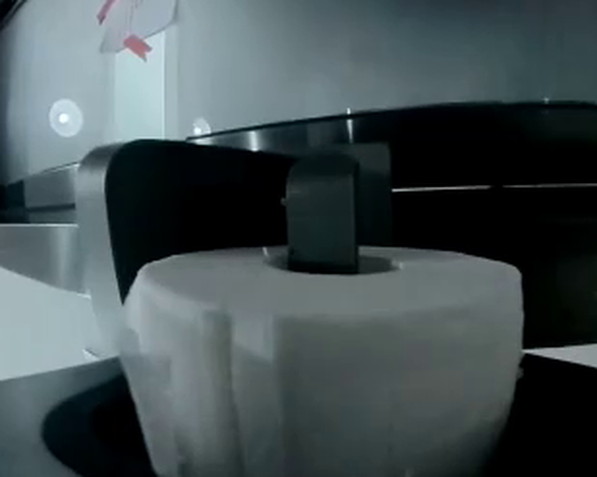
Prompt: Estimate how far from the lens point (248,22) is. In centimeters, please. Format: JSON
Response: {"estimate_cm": 37.4}

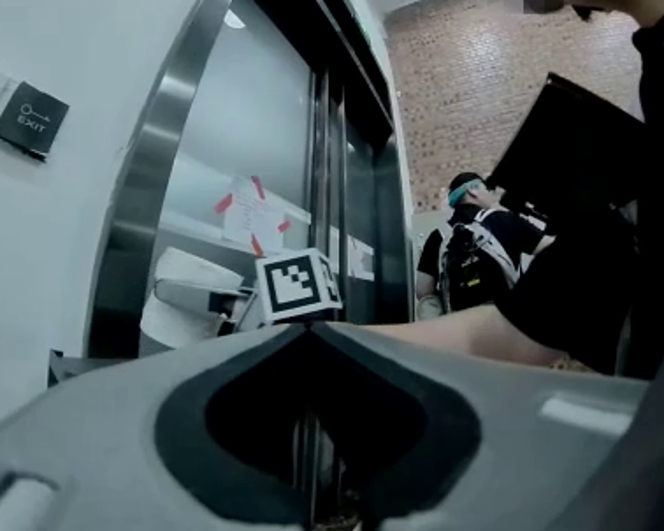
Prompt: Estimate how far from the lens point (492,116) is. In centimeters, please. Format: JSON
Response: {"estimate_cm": 238.0}

